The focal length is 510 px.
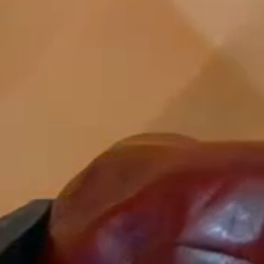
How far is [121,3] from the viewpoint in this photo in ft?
0.654

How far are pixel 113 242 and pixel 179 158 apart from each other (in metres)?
0.018

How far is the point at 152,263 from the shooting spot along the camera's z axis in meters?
0.074

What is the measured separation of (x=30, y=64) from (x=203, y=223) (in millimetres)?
129

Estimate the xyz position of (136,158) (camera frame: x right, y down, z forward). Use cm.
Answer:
(0.1, 0.5, 8.9)

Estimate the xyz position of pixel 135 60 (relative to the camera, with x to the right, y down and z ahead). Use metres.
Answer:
(0.002, -0.027, 0.198)

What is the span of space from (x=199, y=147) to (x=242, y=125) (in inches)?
4.84

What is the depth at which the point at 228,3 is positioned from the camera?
210mm

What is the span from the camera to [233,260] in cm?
7.1

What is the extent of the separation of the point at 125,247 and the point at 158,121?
0.123 m

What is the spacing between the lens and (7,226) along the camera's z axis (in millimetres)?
92

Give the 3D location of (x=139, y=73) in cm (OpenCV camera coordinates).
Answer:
(0.3, -2.2, 19.8)

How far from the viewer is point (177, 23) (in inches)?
8.02

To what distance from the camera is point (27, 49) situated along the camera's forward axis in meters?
0.189

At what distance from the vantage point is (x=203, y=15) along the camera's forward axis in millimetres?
207

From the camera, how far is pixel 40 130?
187mm
